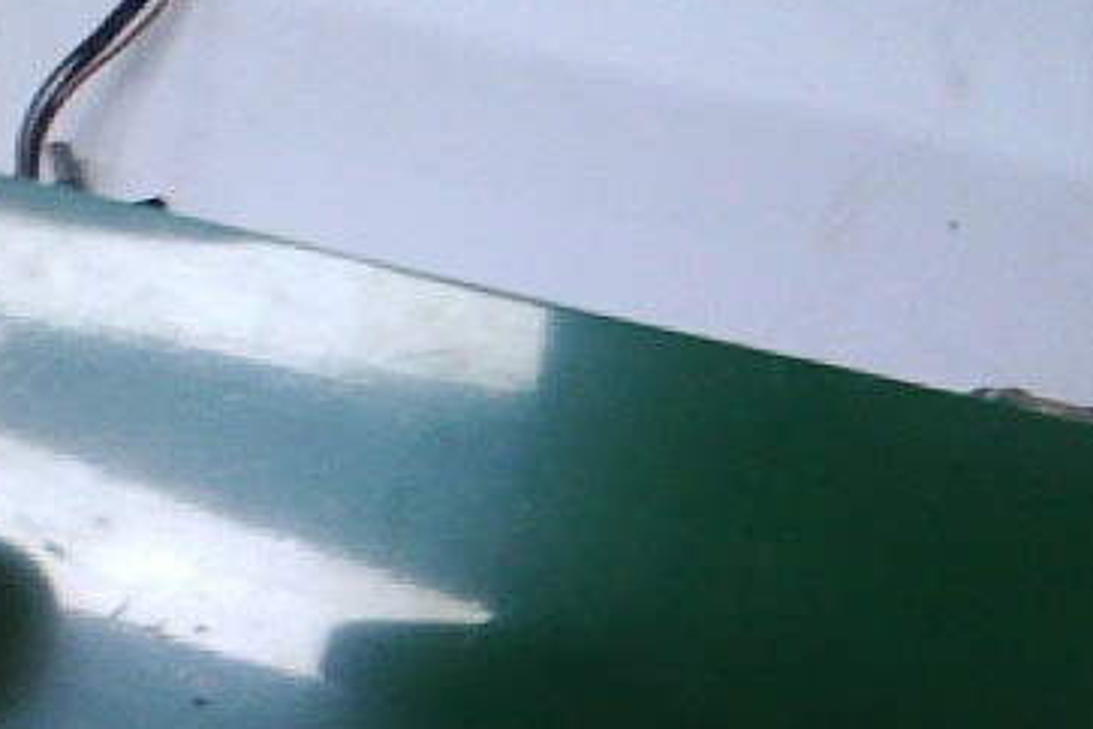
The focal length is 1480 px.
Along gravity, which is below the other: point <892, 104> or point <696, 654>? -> point <892, 104>
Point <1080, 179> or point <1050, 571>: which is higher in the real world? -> point <1050, 571>
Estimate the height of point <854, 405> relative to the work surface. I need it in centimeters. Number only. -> 6.9
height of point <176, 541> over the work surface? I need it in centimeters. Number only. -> 6.8
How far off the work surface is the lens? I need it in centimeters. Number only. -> 33.9
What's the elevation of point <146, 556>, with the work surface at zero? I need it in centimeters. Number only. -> 6.8
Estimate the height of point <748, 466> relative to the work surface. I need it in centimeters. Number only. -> 6.9
